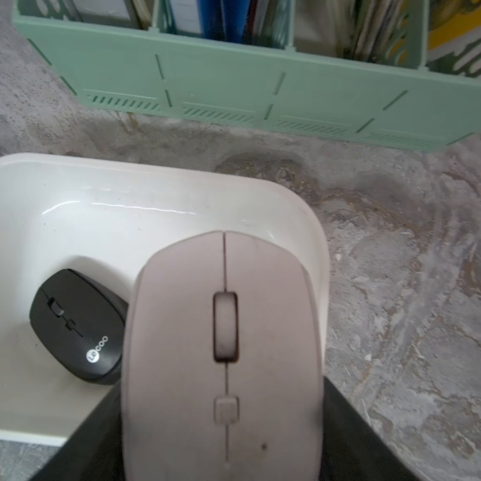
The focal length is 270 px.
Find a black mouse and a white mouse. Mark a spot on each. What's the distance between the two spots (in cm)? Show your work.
Black mouse: at (78, 313), depth: about 20.5 cm
White mouse: at (222, 376), depth: about 7.4 cm
Gap in the image plane: about 11.2 cm
Depth gap = 20.5 - 7.4 = 13.1 cm
Total distance = sqrt(gap in the image plane^2 + depth gap^2) = sqrt(11.2^2 + 13.1^2) = 17.2 cm
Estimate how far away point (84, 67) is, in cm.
19.4
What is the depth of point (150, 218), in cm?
23.9
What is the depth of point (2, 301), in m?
0.199
